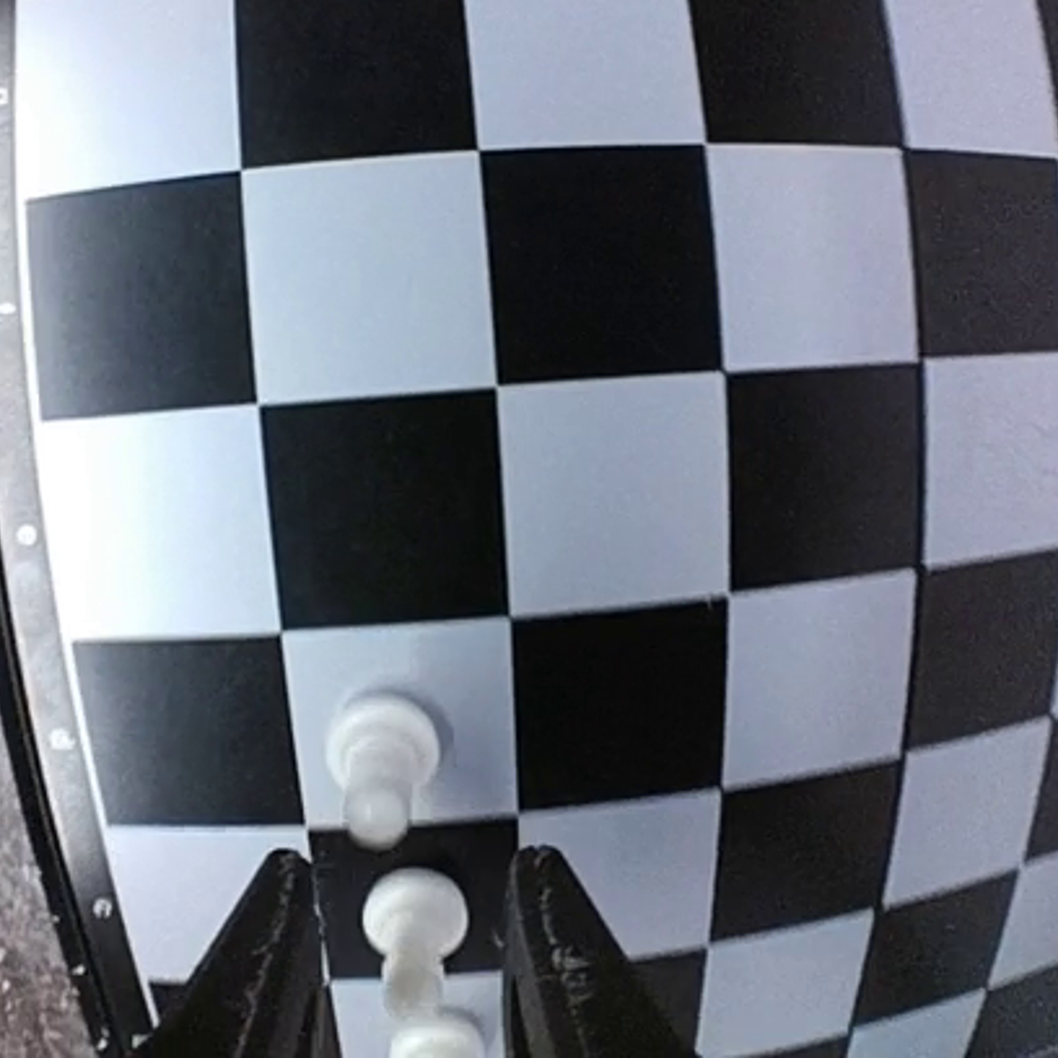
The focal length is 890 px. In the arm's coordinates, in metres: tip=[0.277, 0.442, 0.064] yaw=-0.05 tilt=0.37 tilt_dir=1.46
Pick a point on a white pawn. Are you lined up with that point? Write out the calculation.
White pawn: pixel (385, 740)
Spot straight below the gripper: (409, 799)
Offset right in the image ≈ -0.003 m
Offset up in the image ≈ 0.007 m
Image right, in the arm's axes = (cos(yaw), sin(yaw)) = (cos(-0.05), sin(-0.05)) = (0.999, -0.050)
Image up, in the arm's axes = (-sin(yaw), cos(yaw)) = (0.050, 0.999)
Move = offset right · image right + offset up · image up = -0.003 · (0.999, -0.050) + 0.007 · (0.050, 0.999) = (-0.003, 0.007) m
New position = tip + move = (0.277, 0.442) + (-0.003, 0.007) = (0.274, 0.449) m
Distance to move = √((-0.003)² + 0.007²) = 0.008 m
Lined up (within 0.02 m)? 0.008 < 0.02, so yes
